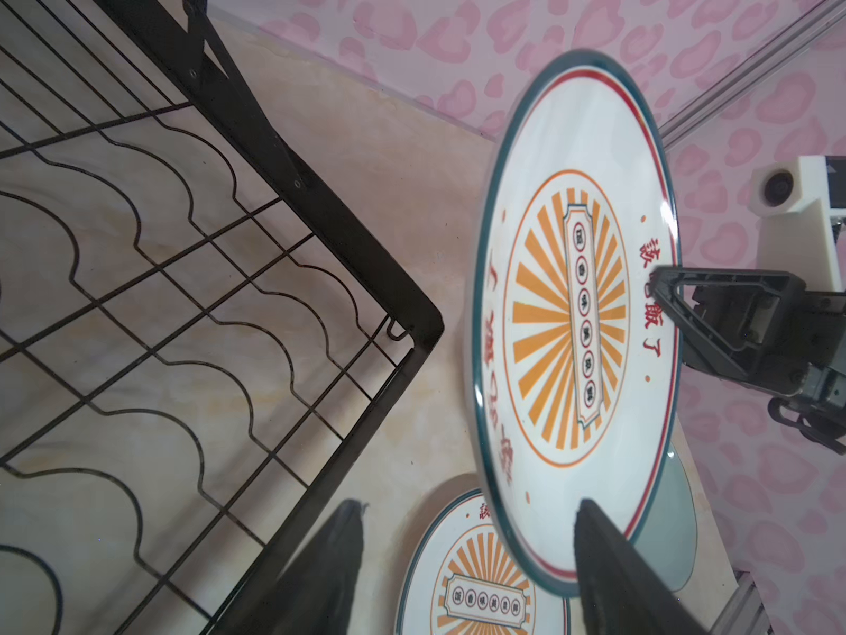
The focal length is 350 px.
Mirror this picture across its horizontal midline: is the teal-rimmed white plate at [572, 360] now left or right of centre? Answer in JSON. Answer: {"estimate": "right"}
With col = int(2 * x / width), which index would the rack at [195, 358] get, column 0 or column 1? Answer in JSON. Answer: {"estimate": "column 0"}
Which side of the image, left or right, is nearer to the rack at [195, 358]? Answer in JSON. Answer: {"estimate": "left"}
